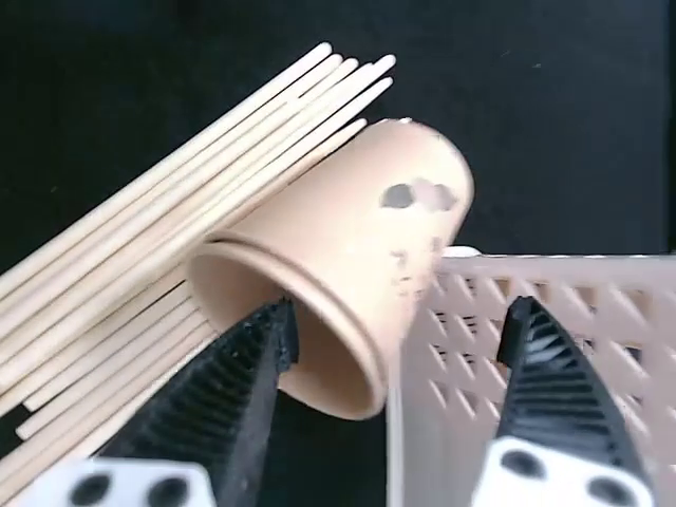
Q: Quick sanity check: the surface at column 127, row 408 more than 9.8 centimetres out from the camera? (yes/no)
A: Yes.
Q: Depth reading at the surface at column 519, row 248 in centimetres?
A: 30.3 centimetres.
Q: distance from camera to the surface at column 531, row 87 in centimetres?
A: 30.9 centimetres.
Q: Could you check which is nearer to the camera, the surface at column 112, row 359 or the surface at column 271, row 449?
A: The surface at column 112, row 359.
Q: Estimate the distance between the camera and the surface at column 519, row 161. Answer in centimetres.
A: 30.2 centimetres.
